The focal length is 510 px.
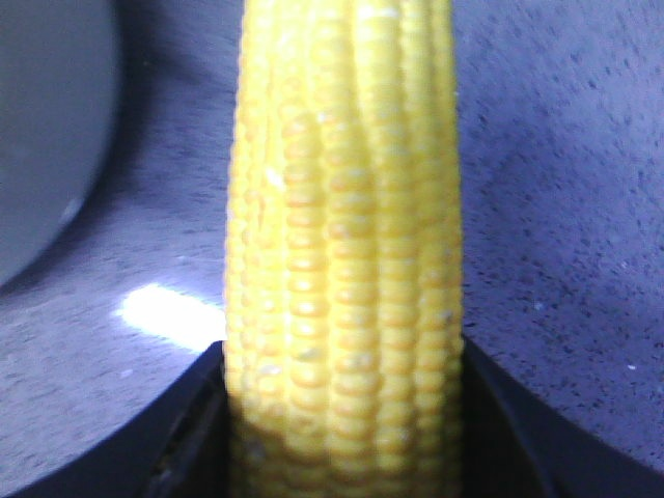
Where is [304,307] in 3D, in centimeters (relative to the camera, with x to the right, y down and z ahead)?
(-0.4, 1.1, 8.1)

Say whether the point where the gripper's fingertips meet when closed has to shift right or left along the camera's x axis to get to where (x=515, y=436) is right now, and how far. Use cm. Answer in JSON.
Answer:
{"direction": "right", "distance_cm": 2.4}

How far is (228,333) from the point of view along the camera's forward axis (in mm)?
92

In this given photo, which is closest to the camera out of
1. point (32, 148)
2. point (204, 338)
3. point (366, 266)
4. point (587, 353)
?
point (366, 266)

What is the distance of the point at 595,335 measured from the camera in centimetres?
22.9

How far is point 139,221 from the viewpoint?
0.846 feet

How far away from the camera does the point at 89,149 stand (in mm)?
223

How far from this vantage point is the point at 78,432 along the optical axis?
25.5cm

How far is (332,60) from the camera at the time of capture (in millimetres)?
83

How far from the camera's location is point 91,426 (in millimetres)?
255

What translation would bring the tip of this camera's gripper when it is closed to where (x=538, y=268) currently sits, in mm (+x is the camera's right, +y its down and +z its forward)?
(92, -18, 116)

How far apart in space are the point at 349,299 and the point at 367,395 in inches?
0.60

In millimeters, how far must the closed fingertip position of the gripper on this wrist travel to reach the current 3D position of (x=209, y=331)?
148

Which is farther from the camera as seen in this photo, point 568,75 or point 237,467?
point 568,75

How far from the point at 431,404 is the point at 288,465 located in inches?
0.98

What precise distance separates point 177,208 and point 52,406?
0.385 feet

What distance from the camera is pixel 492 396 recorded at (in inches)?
3.32

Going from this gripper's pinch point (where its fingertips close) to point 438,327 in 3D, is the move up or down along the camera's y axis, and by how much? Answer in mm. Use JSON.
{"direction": "up", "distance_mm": 17}

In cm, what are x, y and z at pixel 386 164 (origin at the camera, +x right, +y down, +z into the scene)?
(0.9, -1.2, 8.1)

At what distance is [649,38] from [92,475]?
0.269 m

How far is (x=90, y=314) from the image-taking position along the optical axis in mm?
258

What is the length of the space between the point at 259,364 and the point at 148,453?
0.81 inches

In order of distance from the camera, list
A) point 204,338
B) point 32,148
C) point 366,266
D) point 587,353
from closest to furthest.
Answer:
point 366,266 < point 32,148 < point 587,353 < point 204,338

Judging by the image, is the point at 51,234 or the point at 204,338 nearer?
the point at 51,234

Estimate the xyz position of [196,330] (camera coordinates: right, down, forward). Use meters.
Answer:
(-0.065, 0.046, 0.251)

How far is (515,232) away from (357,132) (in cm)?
17.4

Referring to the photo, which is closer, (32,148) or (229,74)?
(32,148)
